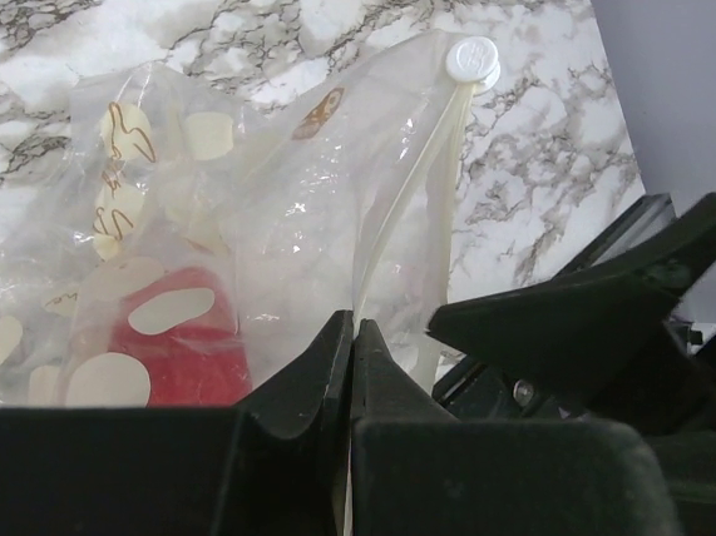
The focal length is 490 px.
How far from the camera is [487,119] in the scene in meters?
0.50

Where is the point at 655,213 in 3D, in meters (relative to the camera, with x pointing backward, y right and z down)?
(-0.683, 0.424, -0.078)

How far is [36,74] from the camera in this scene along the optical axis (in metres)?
0.29

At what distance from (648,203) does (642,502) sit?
0.77 metres

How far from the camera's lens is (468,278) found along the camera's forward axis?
1.582 feet

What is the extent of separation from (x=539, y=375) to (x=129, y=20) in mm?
327

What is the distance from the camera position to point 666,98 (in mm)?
622

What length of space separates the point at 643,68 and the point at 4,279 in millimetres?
717

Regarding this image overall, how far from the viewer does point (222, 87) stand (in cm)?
35.3

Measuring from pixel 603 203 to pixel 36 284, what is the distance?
602 millimetres

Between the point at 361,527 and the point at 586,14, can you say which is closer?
the point at 361,527

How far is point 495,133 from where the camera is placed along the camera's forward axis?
0.51 meters

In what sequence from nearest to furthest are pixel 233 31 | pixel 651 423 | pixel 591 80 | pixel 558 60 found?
pixel 651 423 < pixel 233 31 < pixel 558 60 < pixel 591 80

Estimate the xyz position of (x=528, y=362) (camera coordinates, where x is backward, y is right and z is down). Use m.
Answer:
(-0.199, 0.070, 0.039)

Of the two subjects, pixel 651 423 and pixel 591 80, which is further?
pixel 591 80

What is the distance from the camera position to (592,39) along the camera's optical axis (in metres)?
0.60

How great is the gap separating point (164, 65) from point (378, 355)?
30.4 centimetres

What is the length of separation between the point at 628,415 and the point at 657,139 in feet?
2.01

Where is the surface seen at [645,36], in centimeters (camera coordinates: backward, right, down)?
(-60.3, 36.2, -29.2)

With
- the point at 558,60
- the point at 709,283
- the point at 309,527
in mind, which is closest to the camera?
the point at 309,527

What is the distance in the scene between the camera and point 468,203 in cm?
48.4

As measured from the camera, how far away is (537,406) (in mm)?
524

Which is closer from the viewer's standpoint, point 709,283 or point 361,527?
point 361,527
